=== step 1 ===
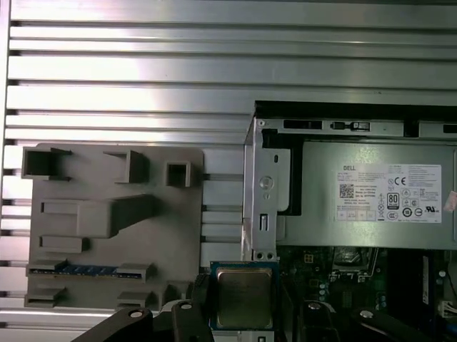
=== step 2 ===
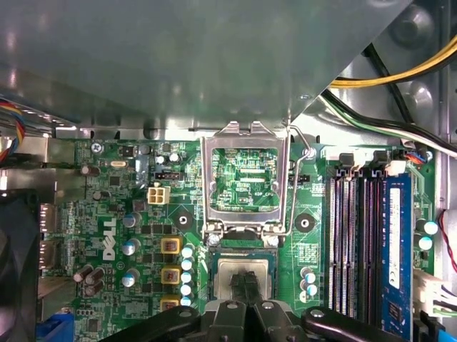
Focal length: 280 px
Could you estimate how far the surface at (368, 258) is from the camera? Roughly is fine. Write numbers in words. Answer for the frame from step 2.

seventeen centimetres

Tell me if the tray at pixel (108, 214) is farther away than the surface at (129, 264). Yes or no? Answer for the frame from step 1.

no

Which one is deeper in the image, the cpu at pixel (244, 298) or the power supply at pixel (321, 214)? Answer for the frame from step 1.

the power supply

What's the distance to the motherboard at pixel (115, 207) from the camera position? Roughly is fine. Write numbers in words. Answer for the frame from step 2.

eighteen centimetres

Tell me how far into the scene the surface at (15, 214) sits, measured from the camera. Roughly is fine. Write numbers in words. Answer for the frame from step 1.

thirty-seven centimetres

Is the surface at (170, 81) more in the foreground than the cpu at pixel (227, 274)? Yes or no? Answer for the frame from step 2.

yes

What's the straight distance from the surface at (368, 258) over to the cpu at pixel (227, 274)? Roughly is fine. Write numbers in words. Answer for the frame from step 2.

eight centimetres

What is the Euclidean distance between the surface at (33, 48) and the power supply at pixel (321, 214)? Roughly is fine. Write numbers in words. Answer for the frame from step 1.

forty-two centimetres

